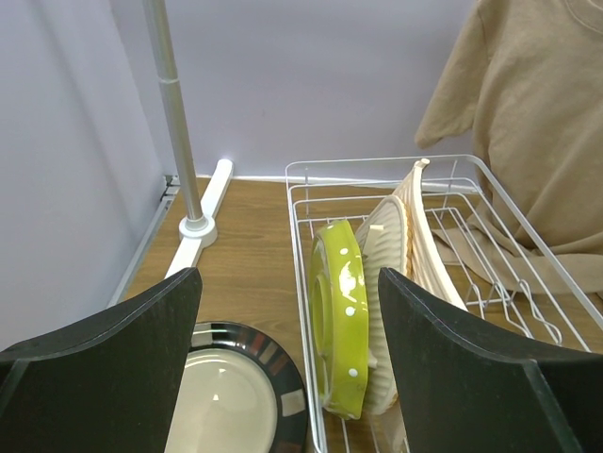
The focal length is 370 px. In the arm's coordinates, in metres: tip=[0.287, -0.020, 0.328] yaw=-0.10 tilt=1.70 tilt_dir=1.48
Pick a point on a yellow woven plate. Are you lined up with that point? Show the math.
Yellow woven plate: pixel (335, 283)
Where the gripper would land, going straight down: below the image
Offset right in the image ~ 0.033 m
Offset up in the image ~ 0.092 m
Image right, in the arm's axes = (cos(yaw), sin(yaw)) = (cos(-0.10), sin(-0.10)) = (0.995, -0.100)
Image up, in the arm's axes = (-sin(yaw), cos(yaw)) = (0.100, 0.995)
Move = offset right * image right + offset up * image up = 0.033 * (0.995, -0.100) + 0.092 * (0.100, 0.995) = (0.042, 0.088) m
Target = tip + move = (0.287, -0.020) + (0.042, 0.088) = (0.329, 0.068) m
Length of the move = sqrt(0.042**2 + 0.088**2) = 0.098 m
Lined up (within 0.02 m)? 0.098 >= 0.02, so no
